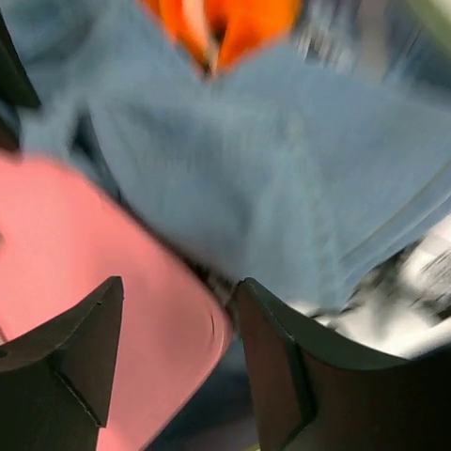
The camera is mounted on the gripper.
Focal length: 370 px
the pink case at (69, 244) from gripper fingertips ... 3.3 inches
